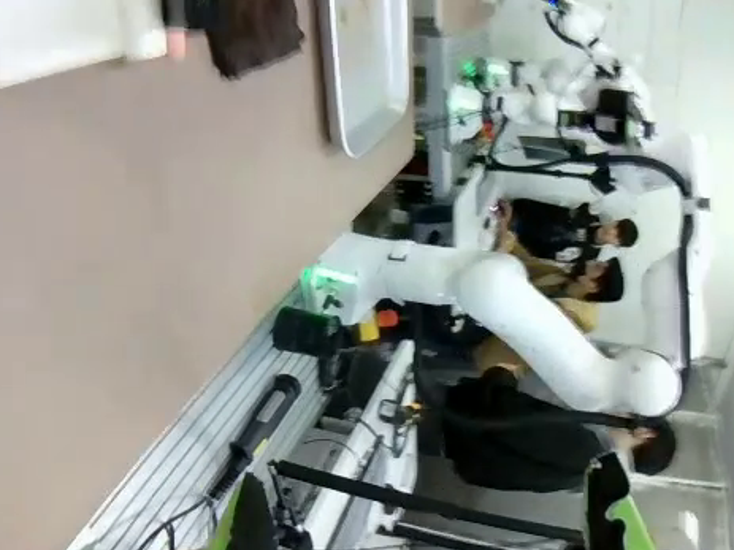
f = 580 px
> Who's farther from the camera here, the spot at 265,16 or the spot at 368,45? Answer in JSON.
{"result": "spot at 368,45"}
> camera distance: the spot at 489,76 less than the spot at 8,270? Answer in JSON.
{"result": false}
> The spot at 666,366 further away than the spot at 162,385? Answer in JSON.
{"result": true}
